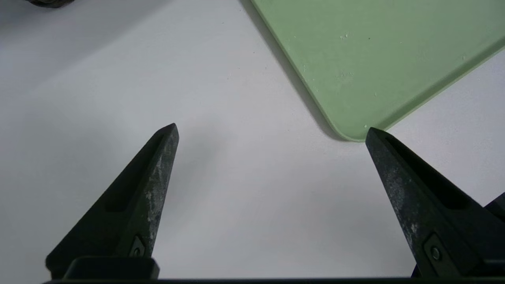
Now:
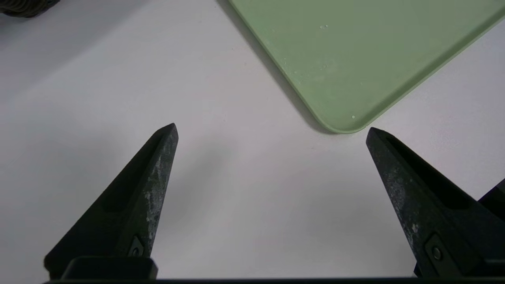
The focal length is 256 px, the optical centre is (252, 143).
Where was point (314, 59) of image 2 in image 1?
[332, 67]
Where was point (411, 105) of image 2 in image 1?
[421, 117]
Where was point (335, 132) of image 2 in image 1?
[347, 140]
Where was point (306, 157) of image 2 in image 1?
[318, 162]
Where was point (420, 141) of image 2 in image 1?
[427, 152]
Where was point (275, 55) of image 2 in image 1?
[295, 61]
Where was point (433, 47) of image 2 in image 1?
[447, 62]
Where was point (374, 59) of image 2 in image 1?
[390, 71]
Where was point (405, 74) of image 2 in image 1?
[418, 87]
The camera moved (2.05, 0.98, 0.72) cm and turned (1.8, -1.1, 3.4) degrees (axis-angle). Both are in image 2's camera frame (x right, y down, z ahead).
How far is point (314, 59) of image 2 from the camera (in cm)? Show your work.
Same point in image 1: (332, 67)
Lens distortion: small
With the camera's turn undone = (332, 67) rotated by (-1.8, 1.1, -3.4) degrees = (332, 71)
Disparity in x = 332 − 314 = 18 px
Pixels from centre = 332 − 252 = 80 px
Depth = (focal length × move right − pixels from centre × move ahead) / disparity = (256 × 2.05 − 80 × 0.72) / 18 = (524.8 − 57.6) / 18 = 467.2 / 18 = 26.0 cm
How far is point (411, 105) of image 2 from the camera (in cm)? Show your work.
Same point in image 1: (421, 117)
Lens distortion: small
With the camera's turn undone = (421, 117) rotated by (-1.8, 1.1, -3.4) degrees = (426, 115)
Disparity in x = 426 − 411 = 15 px
Pixels from centre = 426 − 252 = 174 px
Depth = (focal length × move right − pixels from centre × move ahead) / disparity = (256 × 2.05 − 174 × 0.72) / 15 = (524.8 − 125.28) / 15 = 399.52 / 15 = 26.6 cm
